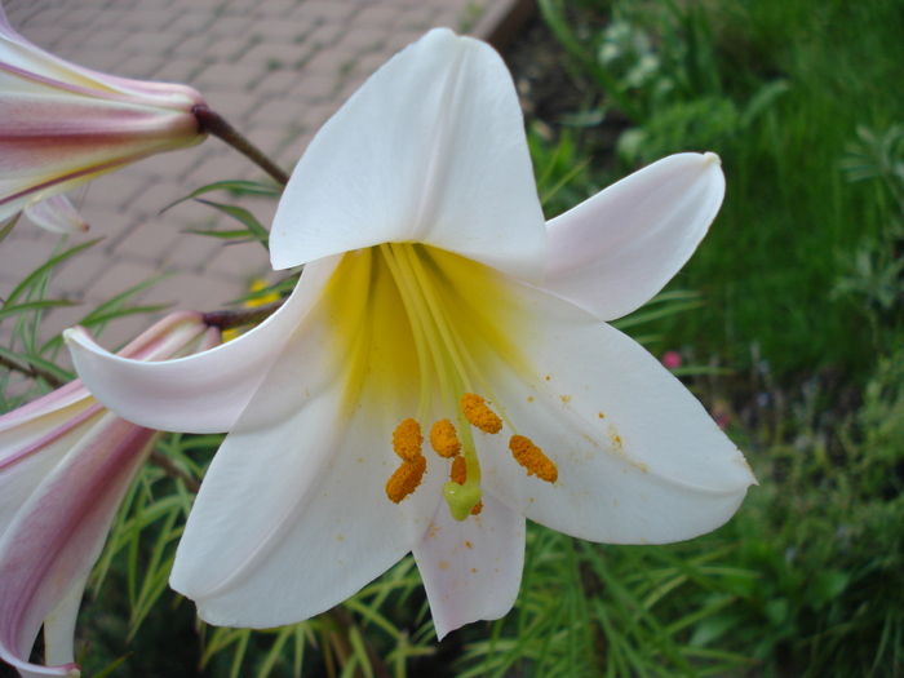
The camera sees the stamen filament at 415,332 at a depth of 25 cm.
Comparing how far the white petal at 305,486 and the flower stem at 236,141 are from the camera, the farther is the flower stem.
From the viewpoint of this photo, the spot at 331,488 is 23 cm away.
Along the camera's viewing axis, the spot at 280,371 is 22 cm out.
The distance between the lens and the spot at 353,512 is 23 cm.
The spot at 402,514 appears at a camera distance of 24 cm.
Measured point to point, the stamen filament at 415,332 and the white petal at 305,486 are 5 cm apart.
